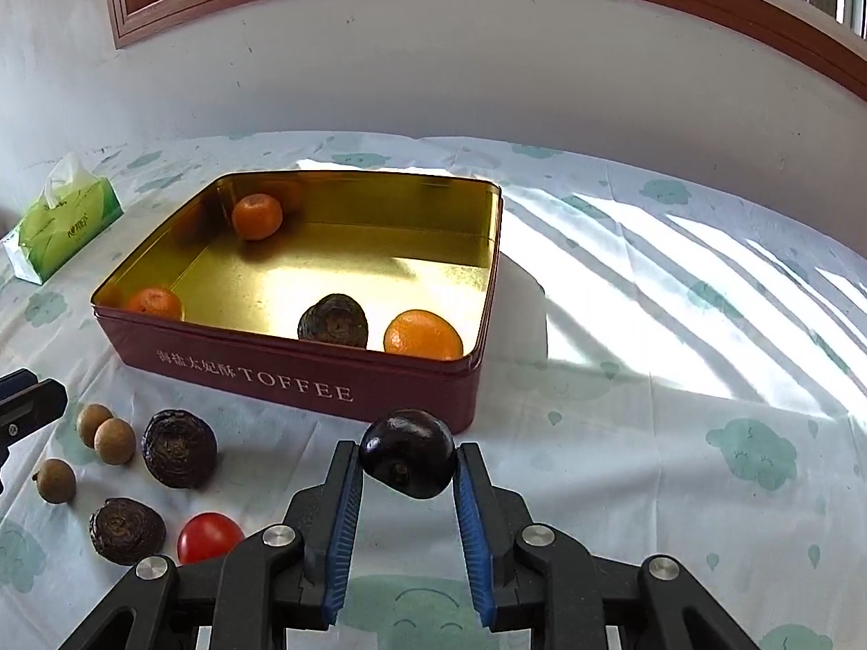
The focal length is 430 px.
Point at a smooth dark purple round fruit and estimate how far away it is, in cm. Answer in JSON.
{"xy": [409, 451], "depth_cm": 10.9}
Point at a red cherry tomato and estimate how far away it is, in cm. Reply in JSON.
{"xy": [210, 538], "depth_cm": 14.0}
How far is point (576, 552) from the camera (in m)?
0.07
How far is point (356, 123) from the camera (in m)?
0.62
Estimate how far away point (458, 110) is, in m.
0.56
